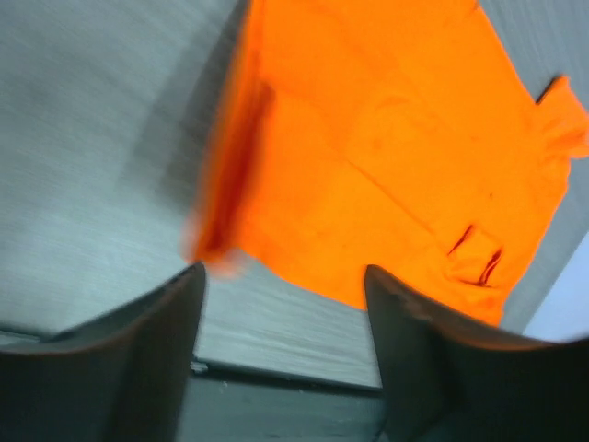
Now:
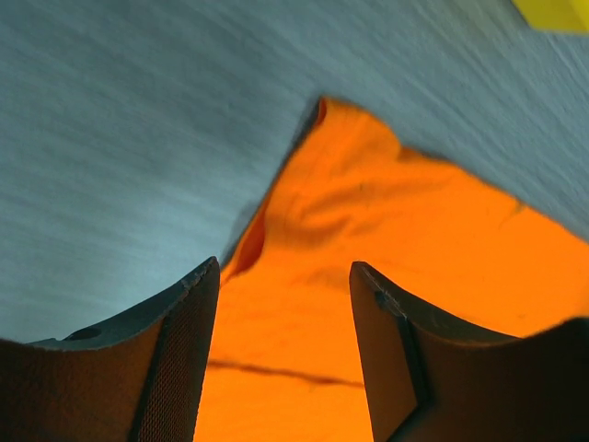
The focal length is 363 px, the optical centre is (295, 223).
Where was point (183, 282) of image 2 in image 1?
on the gripper
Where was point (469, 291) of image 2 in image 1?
[441, 88]
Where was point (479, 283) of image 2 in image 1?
[447, 81]
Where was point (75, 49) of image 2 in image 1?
out of view
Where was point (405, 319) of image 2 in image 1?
on the gripper
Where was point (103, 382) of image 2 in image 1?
on the gripper
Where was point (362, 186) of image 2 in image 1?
out of view
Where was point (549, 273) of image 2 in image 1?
[492, 94]
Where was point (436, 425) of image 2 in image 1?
on the gripper
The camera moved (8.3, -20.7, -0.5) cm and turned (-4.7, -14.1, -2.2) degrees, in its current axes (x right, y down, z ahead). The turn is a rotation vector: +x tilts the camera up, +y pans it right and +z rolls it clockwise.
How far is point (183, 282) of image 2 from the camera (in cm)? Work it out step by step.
In image 1: it moves with the camera, so can't triangulate
Depth ≈ 11.6 cm
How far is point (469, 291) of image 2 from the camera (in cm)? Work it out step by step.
In image 1: (441, 88)
Lens distortion: small
With the camera's turn undone = (441, 88) rotated by (4.7, 14.1, 2.2) degrees = (575, 38)
Disparity in y = 38 - 291 = -253 px
Pixels from centre = 38 - 223 = -185 px
Depth = (focal length × move down - pixels from centre × move ahead) / disparity = (363 × (-20.7) - (-185) × (-0.5)) / (-253) = (-7514.1 - 92.5) / (-253) = -7606.6 / (-253) = 30.1 cm
